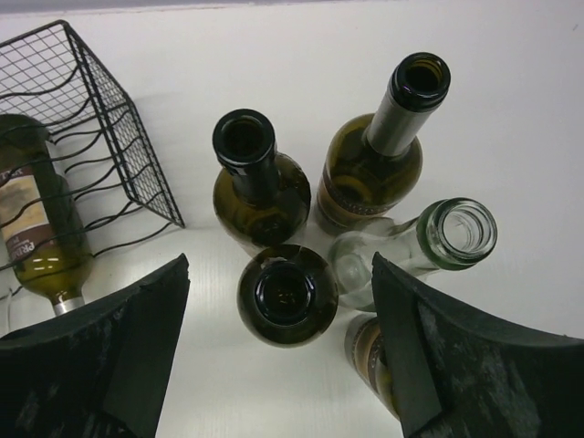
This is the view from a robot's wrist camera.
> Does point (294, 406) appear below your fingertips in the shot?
Yes.
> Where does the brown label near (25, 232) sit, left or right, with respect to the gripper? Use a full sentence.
In this image, the brown label near (25, 232) sits on the gripper's left.
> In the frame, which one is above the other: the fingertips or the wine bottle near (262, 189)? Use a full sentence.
In the frame, the wine bottle near (262, 189) is above the fingertips.
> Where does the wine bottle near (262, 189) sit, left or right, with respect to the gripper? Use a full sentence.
In this image, the wine bottle near (262, 189) sits on the gripper's left.
